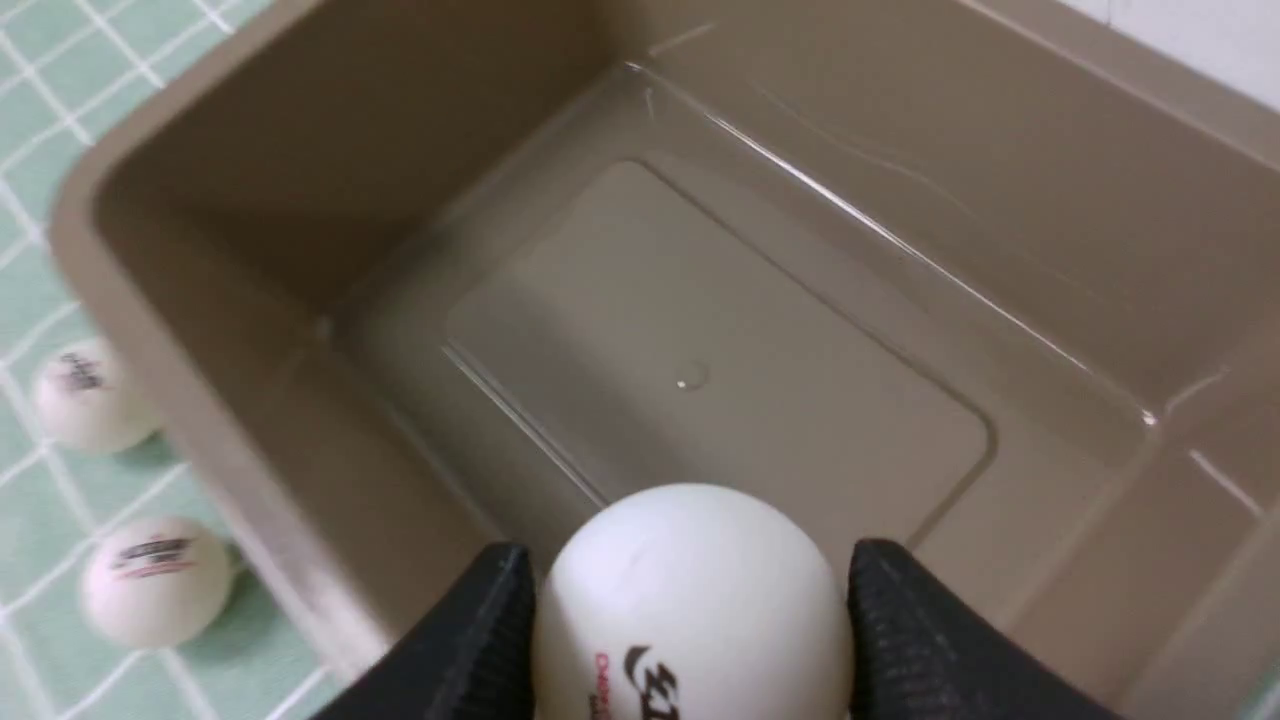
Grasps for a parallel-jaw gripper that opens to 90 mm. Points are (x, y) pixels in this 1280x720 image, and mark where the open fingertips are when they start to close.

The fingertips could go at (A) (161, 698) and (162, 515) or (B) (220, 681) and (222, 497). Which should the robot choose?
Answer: A

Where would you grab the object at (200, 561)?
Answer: [[153, 507], [208, 701]]

